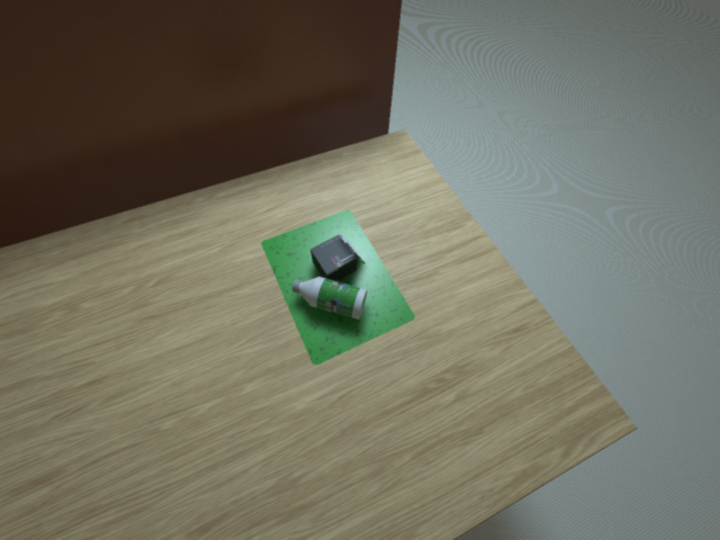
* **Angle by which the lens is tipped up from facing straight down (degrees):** 31 degrees
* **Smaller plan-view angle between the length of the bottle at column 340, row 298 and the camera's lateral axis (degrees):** 16 degrees
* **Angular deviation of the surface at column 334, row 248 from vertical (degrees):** 90 degrees
